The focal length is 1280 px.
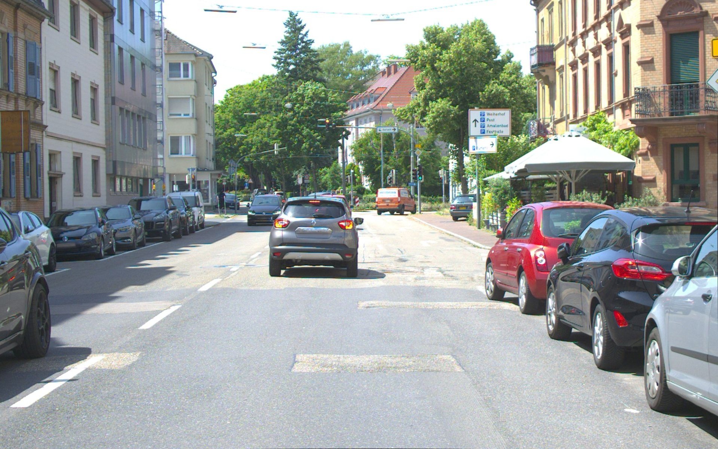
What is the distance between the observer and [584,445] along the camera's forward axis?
8062 mm

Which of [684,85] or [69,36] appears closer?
[684,85]

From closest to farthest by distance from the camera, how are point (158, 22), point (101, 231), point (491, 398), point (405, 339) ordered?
point (491, 398), point (405, 339), point (101, 231), point (158, 22)

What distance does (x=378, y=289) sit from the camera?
858 inches

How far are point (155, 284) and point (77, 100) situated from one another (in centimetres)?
2651

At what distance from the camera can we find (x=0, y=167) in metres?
38.3

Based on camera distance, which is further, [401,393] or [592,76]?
[592,76]

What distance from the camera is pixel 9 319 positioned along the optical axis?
1113 cm

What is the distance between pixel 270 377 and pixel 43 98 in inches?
1326

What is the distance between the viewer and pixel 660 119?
39321 mm

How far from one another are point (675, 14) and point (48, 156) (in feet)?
69.5

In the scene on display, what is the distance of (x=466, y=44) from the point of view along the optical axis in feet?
261

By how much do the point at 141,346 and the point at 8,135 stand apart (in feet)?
88.5

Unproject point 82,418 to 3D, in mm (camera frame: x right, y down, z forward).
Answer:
(-1912, 1370, 8928)

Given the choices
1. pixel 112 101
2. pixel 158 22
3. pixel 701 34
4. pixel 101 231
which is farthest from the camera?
pixel 158 22

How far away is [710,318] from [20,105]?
116ft

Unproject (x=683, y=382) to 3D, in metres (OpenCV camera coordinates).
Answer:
(2.27, 1.12, 8.89)

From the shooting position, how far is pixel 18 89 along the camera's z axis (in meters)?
39.6

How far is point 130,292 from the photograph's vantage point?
21.3m

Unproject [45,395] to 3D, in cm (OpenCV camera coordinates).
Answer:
(-242, 135, 993)

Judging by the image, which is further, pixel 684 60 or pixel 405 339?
pixel 684 60

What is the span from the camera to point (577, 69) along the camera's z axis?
182 feet

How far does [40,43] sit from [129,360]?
32310mm
